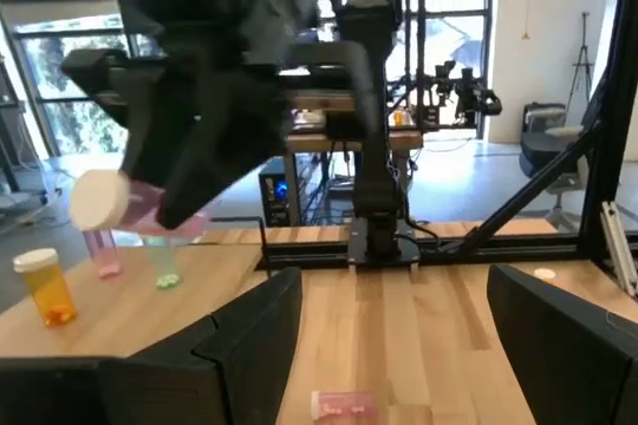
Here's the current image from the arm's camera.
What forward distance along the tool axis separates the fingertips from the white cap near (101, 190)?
0.064 metres
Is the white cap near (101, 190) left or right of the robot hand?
Left
